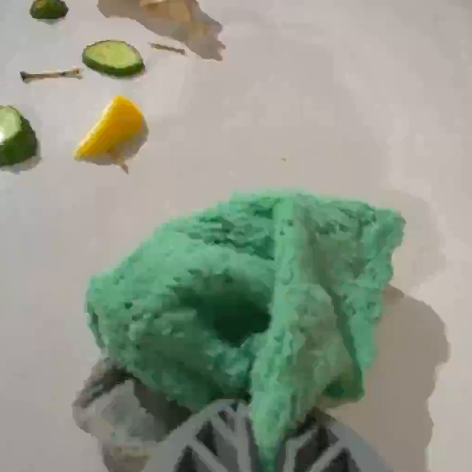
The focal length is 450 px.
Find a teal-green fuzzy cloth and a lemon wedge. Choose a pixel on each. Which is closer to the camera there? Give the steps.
Teal-green fuzzy cloth: at (250, 297), depth ~ 10.3 cm
Lemon wedge: at (121, 120), depth ~ 18.9 cm
Comparison: 10.3 < 18.9
Closer to the camera: teal-green fuzzy cloth
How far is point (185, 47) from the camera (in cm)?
24.7
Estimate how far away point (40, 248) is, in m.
0.155
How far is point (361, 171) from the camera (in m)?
0.220
